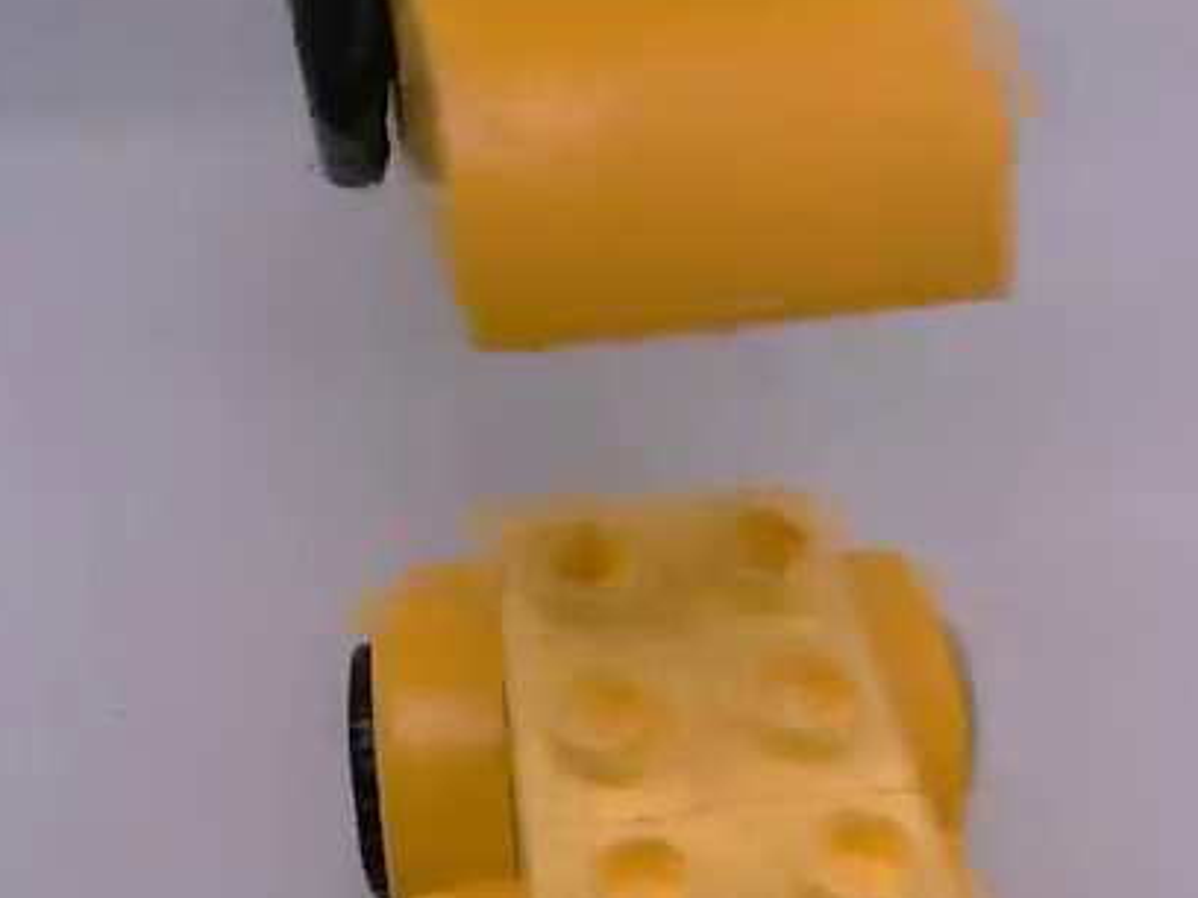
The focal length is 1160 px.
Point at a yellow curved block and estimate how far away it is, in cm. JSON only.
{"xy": [444, 776], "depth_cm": 9.2}
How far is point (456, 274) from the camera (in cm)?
6.3
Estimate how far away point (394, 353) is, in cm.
18.8
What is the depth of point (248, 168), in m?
0.23
